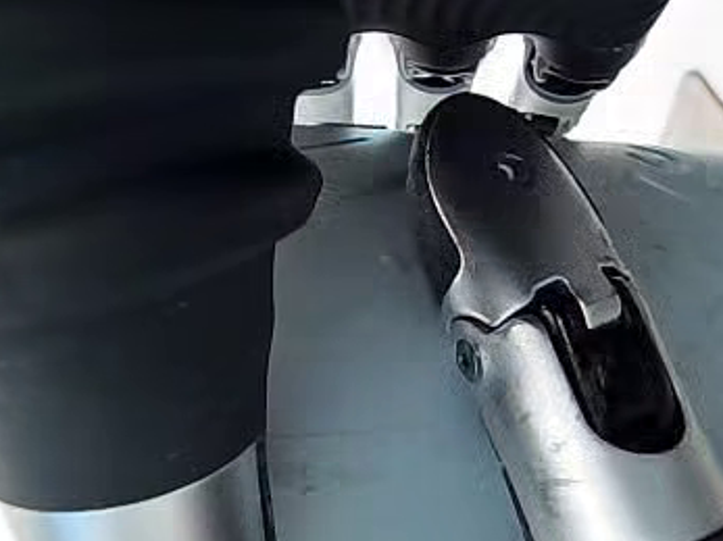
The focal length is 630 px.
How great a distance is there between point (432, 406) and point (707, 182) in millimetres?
60

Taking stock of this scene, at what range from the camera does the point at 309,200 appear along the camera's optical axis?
68 millimetres

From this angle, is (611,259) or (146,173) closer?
(146,173)

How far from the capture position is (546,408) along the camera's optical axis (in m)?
0.067

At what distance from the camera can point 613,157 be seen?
104mm

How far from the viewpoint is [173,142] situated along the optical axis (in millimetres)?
53

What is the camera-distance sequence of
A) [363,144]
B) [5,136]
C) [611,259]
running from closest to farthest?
[5,136] < [611,259] < [363,144]

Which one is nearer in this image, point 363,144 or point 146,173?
point 146,173

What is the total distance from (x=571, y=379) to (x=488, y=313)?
0.45 inches

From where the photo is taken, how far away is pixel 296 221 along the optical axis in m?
0.067

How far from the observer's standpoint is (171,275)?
2.16 inches

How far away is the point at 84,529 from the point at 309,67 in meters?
0.051

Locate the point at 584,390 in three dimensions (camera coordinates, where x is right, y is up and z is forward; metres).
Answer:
(0.024, -0.013, 0.066)

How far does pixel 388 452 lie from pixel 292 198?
0.037 m

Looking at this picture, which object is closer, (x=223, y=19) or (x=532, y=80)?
(x=223, y=19)

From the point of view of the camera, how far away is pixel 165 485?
61 millimetres

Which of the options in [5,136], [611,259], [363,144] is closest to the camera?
[5,136]

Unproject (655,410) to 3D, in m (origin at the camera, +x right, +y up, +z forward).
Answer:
(0.032, -0.015, 0.068)

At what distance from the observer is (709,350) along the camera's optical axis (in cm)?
8.9

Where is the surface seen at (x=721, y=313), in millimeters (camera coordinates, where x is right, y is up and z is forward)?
(52, -6, 92)

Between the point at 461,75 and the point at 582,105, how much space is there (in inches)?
0.86

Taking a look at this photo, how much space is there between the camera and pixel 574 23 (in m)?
0.087
